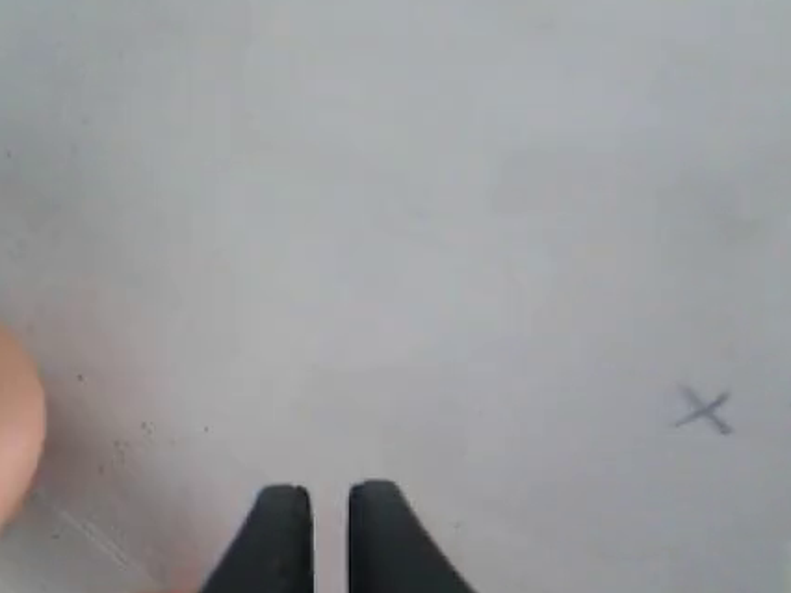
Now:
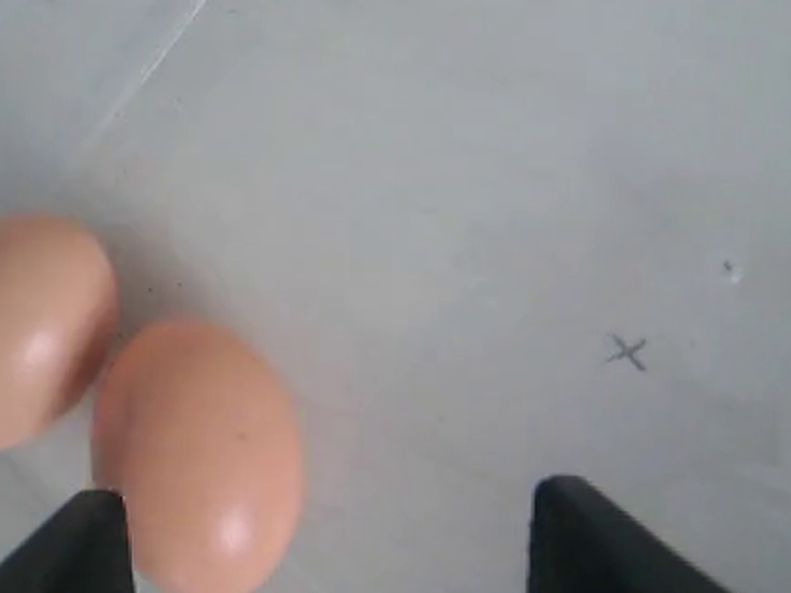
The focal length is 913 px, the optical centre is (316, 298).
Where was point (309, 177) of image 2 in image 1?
[263, 212]
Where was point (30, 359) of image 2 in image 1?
out of view
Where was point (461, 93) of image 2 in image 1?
[447, 83]
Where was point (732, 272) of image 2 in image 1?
out of view
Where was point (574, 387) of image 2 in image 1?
[637, 461]
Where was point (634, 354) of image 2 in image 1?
[713, 412]
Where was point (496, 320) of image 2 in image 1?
[523, 379]
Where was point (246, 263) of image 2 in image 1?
[198, 327]
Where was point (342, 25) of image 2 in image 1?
[284, 10]
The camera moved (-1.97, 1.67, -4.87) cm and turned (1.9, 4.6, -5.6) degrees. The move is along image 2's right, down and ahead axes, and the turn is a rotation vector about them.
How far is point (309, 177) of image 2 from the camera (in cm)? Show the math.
In image 1: (263, 212)
Lens distortion: small
With the camera's turn undone = (263, 212) rotated by (-1.9, -4.6, 5.6) degrees = (197, 234)
Parallax in x = 197 - 309 = -112 px
Pixels from centre = 197 - 316 = -119 px
Depth = (focal length · move right - pixels from centre · move ahead) / parallax = (913 · (-1.97) - (-119) · (-4.87)) / (-112) = (-1798.61 - 579.53) / (-112) = -2378.14 / (-112) = 21.2 cm
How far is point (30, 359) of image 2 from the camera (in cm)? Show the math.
In image 1: out of view, so can't triangulate
Estimated depth ≈ 19.0 cm
